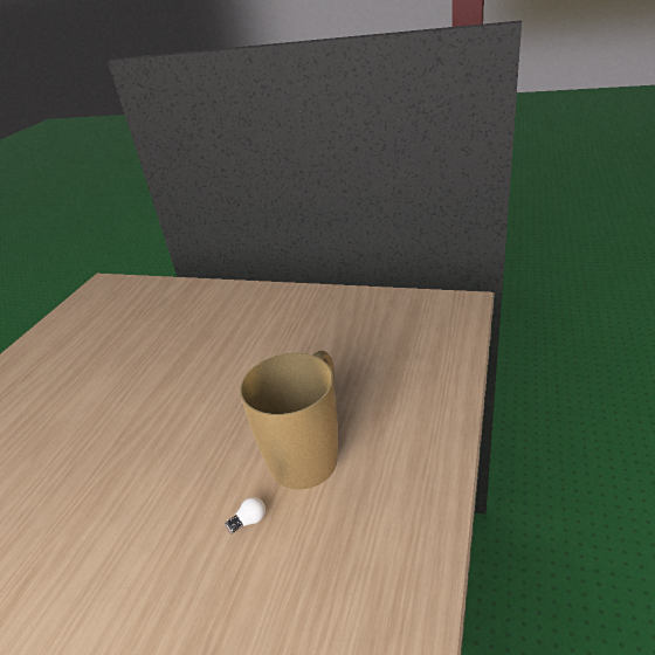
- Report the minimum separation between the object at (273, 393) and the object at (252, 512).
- 26 millimeters
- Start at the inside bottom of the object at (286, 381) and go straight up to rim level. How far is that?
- 92 millimeters
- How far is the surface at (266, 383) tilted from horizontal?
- 88 degrees
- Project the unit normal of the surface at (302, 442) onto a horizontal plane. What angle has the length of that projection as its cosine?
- 3 degrees
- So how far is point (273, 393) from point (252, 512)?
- 108 millimeters
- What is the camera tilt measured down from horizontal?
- 35 degrees
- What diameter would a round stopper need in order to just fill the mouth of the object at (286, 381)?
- 76 millimeters
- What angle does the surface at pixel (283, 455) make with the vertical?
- 4 degrees
